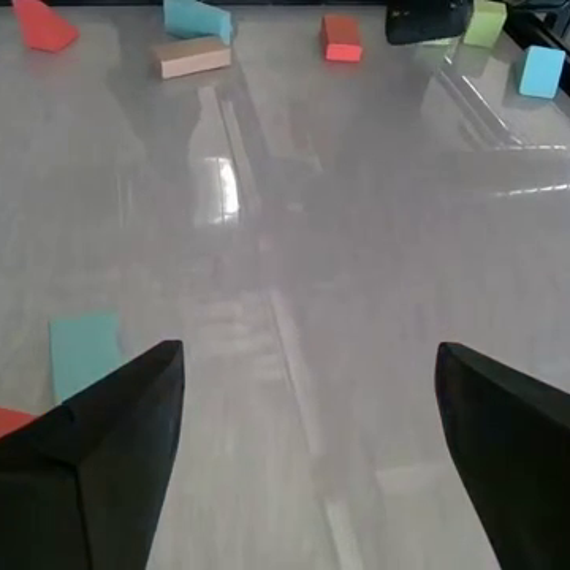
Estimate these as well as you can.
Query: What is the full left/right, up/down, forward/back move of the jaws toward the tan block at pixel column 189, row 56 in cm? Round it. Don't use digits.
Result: Left seven centimetres, up eight centimetres, forward thirty-six centimetres
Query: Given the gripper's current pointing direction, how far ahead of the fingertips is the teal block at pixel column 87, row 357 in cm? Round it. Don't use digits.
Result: Eleven centimetres
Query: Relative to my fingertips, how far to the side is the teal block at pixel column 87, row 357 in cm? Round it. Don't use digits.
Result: Left nine centimetres
